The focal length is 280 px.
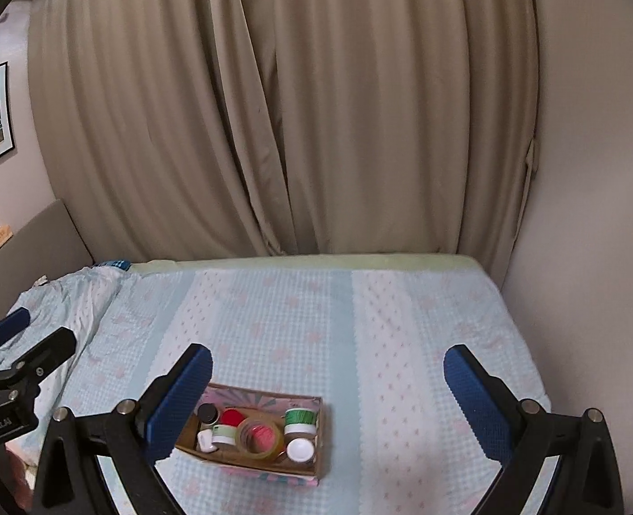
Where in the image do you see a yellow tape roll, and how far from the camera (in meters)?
[259, 438], 0.478 meters

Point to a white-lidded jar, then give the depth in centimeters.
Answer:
[301,449], 40.4 centimeters

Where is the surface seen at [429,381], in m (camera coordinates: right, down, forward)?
(0.276, 0.302, 0.584)

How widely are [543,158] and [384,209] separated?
615mm

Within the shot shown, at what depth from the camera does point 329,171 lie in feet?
2.936

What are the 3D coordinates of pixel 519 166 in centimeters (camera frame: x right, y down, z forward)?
(68.3, -32.1, 70.9)

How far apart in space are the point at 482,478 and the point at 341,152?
37.67 inches

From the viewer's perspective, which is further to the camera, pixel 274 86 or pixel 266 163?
pixel 266 163

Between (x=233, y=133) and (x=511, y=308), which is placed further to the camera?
(x=511, y=308)

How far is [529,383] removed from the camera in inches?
19.69

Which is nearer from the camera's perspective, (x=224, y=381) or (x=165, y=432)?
(x=165, y=432)

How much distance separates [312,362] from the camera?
2.203ft

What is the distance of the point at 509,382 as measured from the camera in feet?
1.711

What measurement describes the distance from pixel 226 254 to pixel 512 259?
1.171m

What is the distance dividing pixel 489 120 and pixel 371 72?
16.50 inches

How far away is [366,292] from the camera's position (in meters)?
0.852

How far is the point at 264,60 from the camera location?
2.284ft

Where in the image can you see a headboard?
(27, 249)

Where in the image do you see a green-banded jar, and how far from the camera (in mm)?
(300, 420), 487 mm

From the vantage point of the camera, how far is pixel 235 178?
891mm

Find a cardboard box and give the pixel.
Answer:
(254, 463)

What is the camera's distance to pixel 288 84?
0.723 metres
